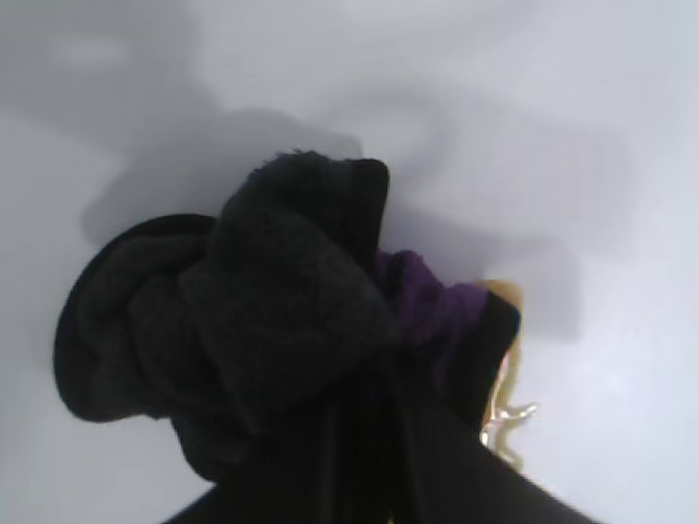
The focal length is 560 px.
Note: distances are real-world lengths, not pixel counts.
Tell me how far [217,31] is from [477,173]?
0.223 ft

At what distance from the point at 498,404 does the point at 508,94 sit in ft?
0.245

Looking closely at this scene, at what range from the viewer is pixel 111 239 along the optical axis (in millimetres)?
135

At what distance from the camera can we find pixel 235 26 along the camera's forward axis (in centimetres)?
12.8

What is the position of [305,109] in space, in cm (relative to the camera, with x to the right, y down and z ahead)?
(-1.1, -3.3, 13.0)

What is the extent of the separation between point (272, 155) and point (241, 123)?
0.010m

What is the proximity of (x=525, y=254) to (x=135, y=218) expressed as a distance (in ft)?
0.307

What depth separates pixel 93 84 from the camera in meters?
0.130

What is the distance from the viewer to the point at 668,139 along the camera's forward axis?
13.1 cm

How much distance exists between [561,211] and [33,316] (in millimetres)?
130

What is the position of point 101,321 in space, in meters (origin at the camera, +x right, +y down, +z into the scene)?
(-0.054, 0.015, 0.122)

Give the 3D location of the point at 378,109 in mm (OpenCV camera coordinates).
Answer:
(6, -33, 130)

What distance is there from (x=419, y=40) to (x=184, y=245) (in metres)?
0.071

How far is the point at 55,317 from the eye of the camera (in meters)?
0.138

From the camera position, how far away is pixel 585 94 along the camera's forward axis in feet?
0.424

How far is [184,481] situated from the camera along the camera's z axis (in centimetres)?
14.4

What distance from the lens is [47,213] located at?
134 millimetres

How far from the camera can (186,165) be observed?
0.434ft
